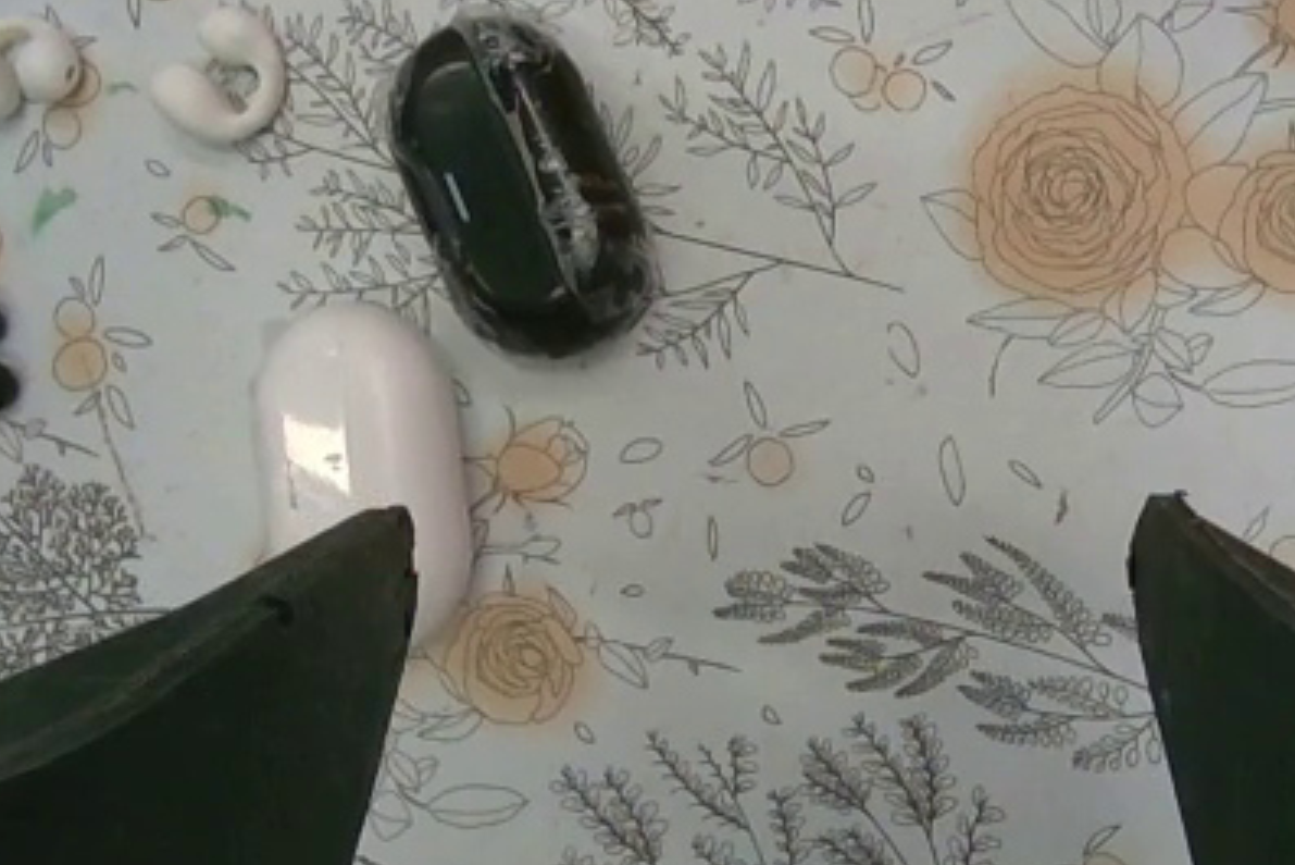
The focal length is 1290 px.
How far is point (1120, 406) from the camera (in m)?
0.238
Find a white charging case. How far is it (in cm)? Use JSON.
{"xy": [360, 432], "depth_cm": 23.9}
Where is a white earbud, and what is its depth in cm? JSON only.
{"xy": [17, 57], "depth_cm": 27.3}
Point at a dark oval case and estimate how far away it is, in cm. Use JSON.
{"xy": [503, 148], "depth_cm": 23.2}
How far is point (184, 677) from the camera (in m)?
0.094
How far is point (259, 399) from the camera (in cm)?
24.7
